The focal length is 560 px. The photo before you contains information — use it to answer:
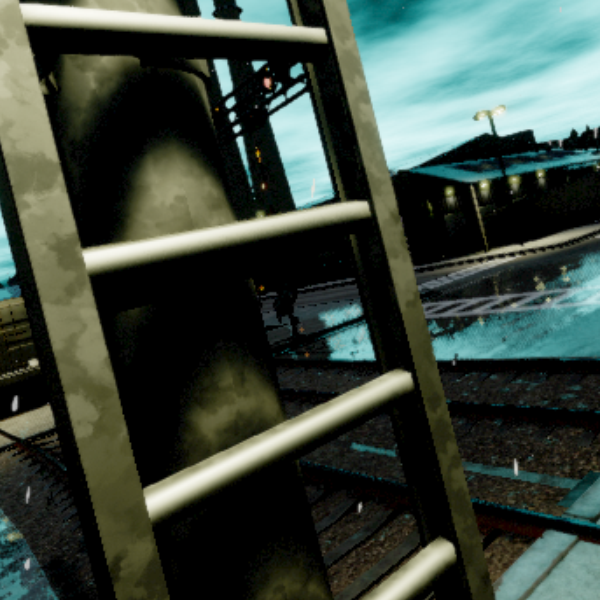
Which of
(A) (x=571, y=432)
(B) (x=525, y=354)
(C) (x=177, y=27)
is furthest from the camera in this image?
(B) (x=525, y=354)

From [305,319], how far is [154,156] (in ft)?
88.2

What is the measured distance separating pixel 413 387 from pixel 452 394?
9223mm

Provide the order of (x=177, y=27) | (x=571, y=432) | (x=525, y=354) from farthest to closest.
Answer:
(x=525, y=354), (x=571, y=432), (x=177, y=27)

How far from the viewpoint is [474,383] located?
1044cm

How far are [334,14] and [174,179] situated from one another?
60cm

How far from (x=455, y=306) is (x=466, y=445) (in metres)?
13.6

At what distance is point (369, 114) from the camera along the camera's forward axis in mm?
1442

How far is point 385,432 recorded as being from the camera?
9484 millimetres

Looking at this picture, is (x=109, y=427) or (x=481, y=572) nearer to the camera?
(x=109, y=427)

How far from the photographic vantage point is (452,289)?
26.5m

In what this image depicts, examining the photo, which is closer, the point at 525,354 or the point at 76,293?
the point at 76,293

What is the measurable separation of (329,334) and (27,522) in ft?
42.9

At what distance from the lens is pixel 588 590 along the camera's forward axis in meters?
4.19

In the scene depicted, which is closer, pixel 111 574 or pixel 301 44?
pixel 111 574

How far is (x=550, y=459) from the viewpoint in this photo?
265 inches

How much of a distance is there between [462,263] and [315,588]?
1548 inches

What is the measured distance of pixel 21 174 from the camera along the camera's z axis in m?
1.01

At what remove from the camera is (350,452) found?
923 centimetres

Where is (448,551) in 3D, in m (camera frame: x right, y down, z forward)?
(0.41, 0.66, 1.52)

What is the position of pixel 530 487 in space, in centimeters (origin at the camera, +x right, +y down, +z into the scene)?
(269, 213, 638)

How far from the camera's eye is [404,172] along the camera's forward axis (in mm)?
44879

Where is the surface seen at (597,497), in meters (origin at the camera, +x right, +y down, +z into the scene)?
(2.88, 1.89, 5.25)
